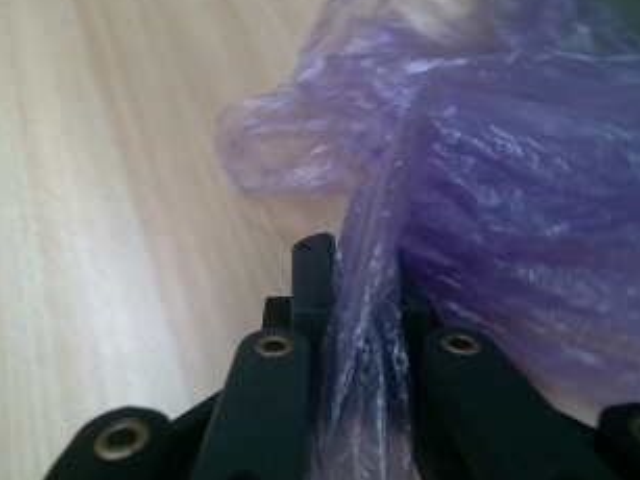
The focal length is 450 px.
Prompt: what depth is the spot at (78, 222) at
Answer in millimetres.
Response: Around 123 millimetres.

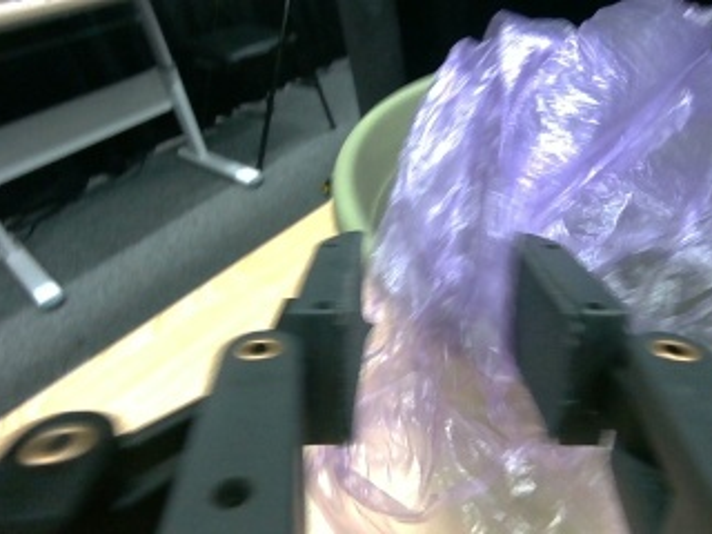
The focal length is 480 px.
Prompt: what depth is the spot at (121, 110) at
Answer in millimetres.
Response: Around 1829 millimetres.

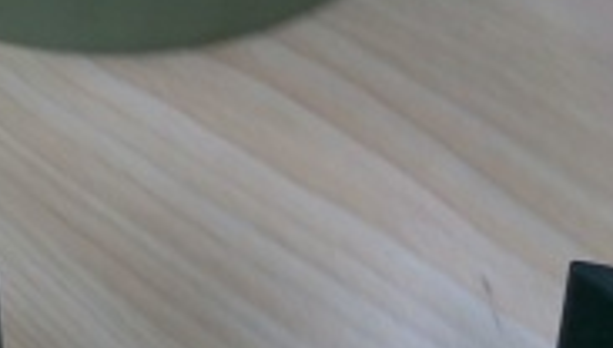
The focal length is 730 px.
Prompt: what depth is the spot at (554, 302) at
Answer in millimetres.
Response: Around 145 millimetres.

